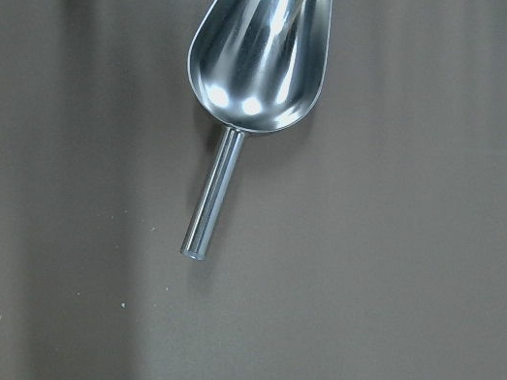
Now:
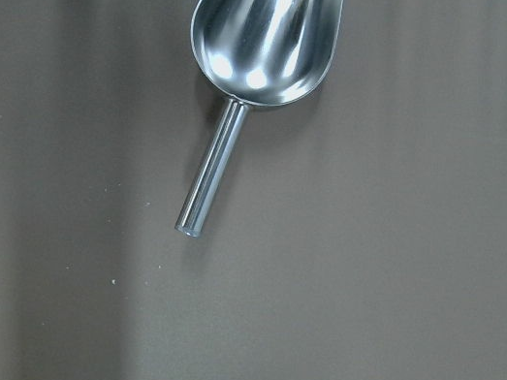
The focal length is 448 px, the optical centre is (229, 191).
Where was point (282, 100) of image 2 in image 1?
[276, 125]
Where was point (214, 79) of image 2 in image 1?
[212, 108]
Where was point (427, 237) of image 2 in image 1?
[424, 248]
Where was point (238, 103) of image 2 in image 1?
[235, 130]
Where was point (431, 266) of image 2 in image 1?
[430, 276]
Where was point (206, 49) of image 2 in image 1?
[203, 81]
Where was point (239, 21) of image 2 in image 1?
[233, 52]
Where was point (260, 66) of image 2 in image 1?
[254, 93]
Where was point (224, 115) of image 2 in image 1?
[222, 143]
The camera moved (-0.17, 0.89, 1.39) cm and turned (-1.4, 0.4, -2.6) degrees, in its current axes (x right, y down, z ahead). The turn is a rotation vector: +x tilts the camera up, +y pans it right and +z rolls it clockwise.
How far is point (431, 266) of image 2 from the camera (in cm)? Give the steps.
Match in image 1: (430, 276)
Lens distortion: small
Corrected for the turn = (430, 276) rotated by (1.4, -0.4, 2.6) degrees = (422, 273)
Disparity in x = 422 - 431 = -9 px, too small to triangulate
Estimated depth ≈ 35.7 cm
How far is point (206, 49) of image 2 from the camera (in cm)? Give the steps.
Match in image 1: (203, 81)
Lens distortion: small
Corrected for the turn = (203, 81) rotated by (1.4, -0.4, 2.6) degrees = (205, 68)
Disparity in y = 68 - 49 = 19 px
Pixels from centre = 68 - 191 = -123 px
Depth = (focal length × move down - pixels from centre × move ahead) / disparity = (448 × 0.89 - (-123) × 1.39) / 19 = (398.72 - (-170.97)) / 19 = 569.69 / 19 = 30.0 cm
